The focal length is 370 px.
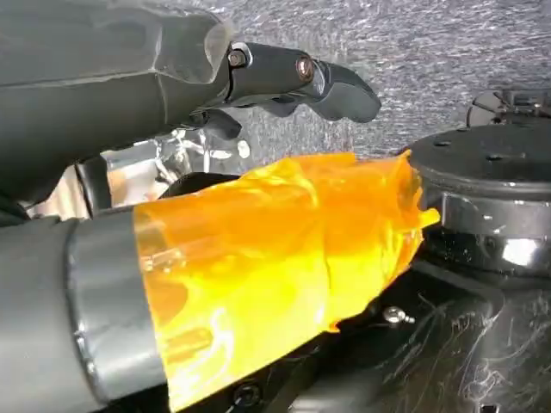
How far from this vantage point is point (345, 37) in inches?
28.64

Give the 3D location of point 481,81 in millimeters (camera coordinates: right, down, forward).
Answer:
(346, -210, 606)

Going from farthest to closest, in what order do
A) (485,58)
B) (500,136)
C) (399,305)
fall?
1. (485,58)
2. (500,136)
3. (399,305)

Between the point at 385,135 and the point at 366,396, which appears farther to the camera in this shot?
the point at 385,135

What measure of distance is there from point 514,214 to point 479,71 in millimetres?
573

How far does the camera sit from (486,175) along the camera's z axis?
150mm

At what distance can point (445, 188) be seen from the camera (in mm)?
156

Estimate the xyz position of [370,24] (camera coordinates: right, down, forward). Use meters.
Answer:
(0.179, -0.343, 0.688)

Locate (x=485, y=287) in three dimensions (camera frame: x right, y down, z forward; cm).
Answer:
(8.6, 3.4, 14.9)

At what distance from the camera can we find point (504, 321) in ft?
0.464

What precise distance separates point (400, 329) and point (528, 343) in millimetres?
56

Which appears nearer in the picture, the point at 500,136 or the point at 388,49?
the point at 500,136

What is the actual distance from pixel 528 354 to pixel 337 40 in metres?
0.714

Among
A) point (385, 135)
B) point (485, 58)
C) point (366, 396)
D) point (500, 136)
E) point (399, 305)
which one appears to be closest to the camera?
point (366, 396)

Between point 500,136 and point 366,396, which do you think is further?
point 500,136

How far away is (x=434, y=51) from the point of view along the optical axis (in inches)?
25.04

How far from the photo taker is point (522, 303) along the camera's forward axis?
0.139 m

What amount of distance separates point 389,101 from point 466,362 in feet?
2.111

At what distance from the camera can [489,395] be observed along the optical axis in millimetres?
156

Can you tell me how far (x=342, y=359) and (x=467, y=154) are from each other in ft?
0.362

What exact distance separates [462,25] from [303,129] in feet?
1.240

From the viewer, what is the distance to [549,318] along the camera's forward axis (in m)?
0.140

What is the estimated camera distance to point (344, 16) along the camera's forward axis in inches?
28.14
